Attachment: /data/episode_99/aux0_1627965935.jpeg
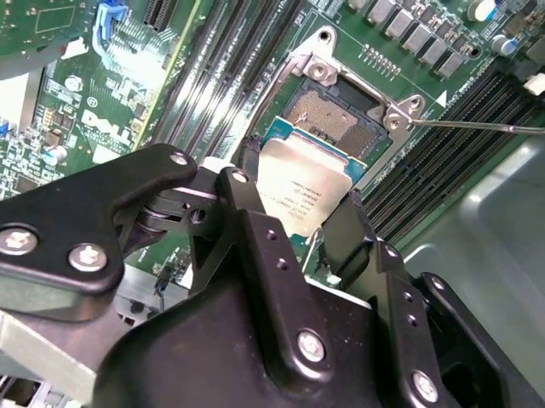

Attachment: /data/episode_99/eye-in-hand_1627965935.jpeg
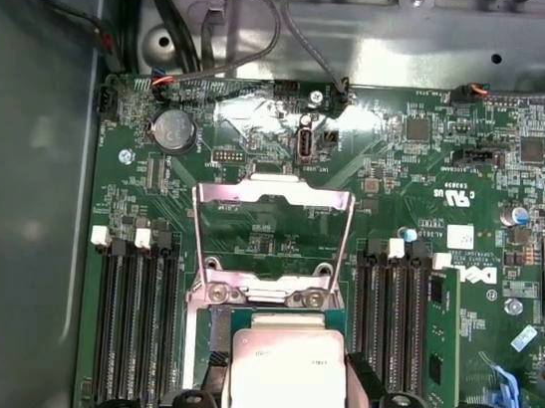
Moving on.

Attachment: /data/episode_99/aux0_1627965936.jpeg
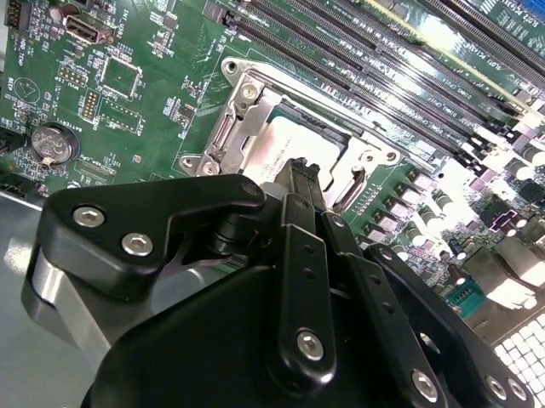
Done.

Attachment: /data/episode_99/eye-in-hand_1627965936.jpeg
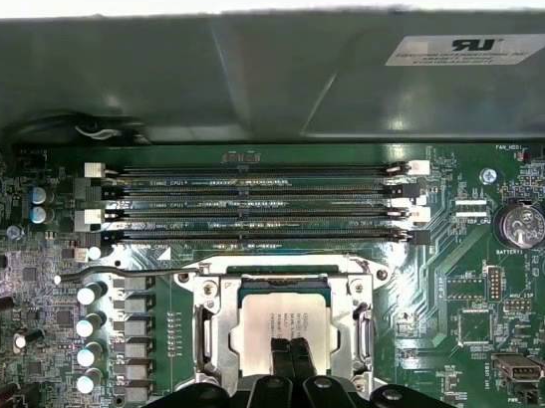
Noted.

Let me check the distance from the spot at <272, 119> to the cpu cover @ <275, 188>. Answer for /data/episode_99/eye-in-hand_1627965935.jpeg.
66 mm
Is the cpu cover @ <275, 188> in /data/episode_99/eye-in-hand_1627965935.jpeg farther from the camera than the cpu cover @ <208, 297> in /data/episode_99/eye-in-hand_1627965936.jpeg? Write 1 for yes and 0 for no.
0
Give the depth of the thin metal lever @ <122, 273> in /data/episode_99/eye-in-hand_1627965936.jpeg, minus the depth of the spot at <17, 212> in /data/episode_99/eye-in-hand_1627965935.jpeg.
41 mm
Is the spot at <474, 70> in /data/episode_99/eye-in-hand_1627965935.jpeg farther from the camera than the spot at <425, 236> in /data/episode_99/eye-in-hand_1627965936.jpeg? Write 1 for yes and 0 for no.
1
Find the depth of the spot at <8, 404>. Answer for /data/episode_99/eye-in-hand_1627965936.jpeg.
176 mm
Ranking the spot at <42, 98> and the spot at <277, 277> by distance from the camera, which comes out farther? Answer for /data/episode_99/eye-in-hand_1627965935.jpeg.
The spot at <277, 277>
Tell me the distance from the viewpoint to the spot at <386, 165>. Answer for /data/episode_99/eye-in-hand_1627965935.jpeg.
199 mm
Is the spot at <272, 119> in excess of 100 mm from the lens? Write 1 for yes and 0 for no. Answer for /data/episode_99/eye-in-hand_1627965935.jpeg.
1
